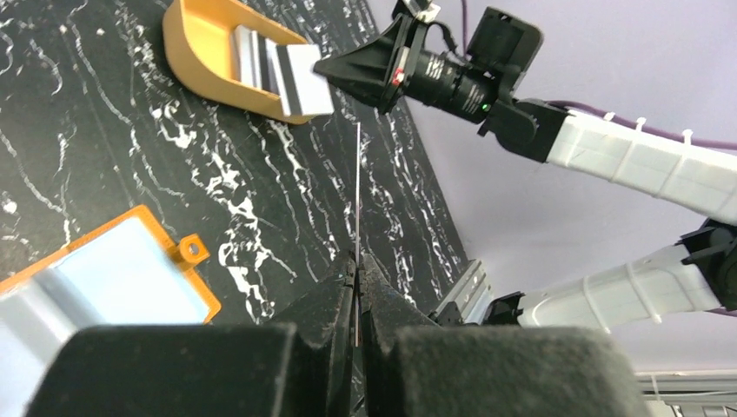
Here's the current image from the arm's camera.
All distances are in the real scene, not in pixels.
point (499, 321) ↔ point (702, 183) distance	27.1 cm
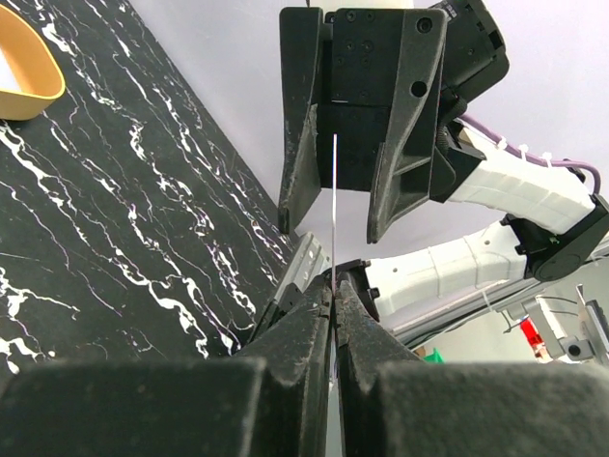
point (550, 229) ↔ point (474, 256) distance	9.3 cm
